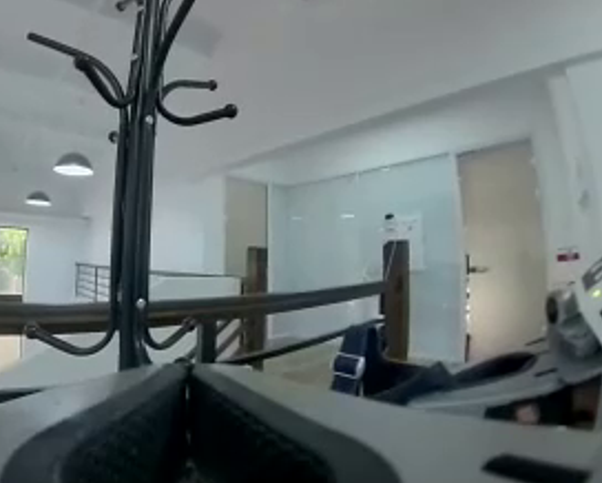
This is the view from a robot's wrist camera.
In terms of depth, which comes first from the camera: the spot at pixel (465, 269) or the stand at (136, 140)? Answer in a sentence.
The stand at (136, 140) is the nearer one.

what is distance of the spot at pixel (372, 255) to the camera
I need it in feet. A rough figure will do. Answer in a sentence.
The depth is 15 feet.

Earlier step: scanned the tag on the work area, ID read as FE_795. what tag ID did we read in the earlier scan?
FE_795

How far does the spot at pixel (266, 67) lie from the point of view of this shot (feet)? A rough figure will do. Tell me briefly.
Roughly 10 feet from the viewpoint.

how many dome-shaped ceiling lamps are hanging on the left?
two

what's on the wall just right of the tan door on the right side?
a small red and white sign

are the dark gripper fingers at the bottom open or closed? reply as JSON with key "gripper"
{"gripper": "closed"}

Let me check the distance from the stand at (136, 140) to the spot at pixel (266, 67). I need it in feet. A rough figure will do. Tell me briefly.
About 11 feet.

